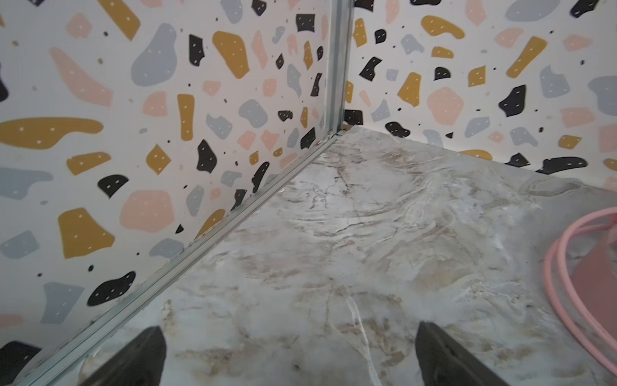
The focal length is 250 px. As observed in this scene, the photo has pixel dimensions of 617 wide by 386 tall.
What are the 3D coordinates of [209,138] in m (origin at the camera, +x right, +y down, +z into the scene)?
(-0.130, -0.066, 0.325)

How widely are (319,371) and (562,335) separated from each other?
0.664 feet

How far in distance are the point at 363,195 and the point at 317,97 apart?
24.6 centimetres

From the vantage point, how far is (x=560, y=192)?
370 millimetres

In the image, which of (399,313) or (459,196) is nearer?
(399,313)

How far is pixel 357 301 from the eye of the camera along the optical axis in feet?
0.784

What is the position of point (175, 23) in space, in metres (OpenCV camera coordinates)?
(-0.136, -0.161, 0.252)

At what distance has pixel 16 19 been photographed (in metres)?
0.165

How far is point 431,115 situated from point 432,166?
119 mm

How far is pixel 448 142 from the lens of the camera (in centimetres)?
49.0

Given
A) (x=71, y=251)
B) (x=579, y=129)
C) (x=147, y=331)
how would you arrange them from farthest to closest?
(x=579, y=129)
(x=71, y=251)
(x=147, y=331)

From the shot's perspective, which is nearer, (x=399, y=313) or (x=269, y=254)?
(x=399, y=313)

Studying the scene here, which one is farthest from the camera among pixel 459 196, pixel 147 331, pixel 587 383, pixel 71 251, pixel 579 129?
pixel 579 129

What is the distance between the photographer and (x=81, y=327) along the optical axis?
25.3cm

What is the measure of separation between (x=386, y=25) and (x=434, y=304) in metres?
0.422

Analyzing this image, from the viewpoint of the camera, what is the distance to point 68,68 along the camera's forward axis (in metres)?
0.193

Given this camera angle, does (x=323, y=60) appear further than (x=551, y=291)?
Yes

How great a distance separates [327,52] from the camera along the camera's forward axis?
49.1 cm

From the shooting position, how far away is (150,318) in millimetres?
220

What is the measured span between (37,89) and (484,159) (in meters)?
0.553

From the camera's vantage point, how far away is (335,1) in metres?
0.447

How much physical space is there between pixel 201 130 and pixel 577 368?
40.5 centimetres

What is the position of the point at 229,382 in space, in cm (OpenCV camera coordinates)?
(-6.0, 13.3, 18.6)
